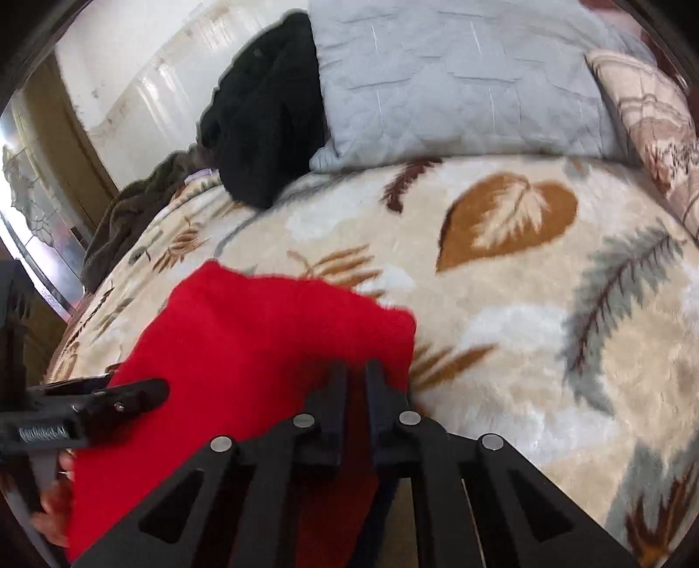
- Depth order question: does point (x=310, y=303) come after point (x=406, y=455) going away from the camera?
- yes
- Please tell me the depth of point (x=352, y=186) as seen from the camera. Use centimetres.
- 30.7 cm
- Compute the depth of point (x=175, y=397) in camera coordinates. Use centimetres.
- 12.9 cm
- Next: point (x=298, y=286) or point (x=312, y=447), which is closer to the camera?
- point (x=312, y=447)
